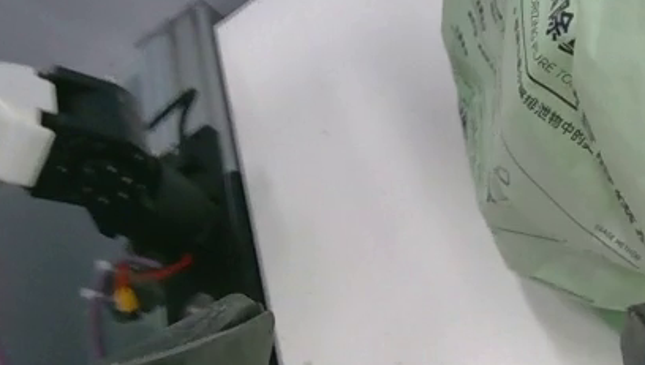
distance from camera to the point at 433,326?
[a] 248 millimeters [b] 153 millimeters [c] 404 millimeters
[c]
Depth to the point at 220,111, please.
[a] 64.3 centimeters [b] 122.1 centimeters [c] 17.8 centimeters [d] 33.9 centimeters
[a]
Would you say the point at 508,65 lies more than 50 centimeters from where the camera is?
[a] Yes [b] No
[b]
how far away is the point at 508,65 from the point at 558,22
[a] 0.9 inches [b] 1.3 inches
[b]
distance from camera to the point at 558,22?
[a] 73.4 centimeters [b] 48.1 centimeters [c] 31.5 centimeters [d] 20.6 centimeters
[d]
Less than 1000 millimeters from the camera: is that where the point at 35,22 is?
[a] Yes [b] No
[a]
